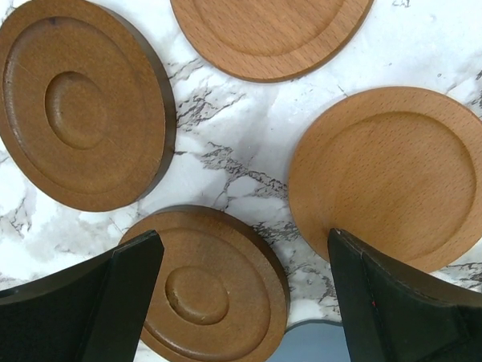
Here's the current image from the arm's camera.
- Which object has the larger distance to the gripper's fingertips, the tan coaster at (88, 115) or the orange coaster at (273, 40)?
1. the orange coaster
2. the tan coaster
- 2
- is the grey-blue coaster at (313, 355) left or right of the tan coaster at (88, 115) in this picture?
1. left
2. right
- 2
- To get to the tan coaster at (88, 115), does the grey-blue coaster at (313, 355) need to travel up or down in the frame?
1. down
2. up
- 2
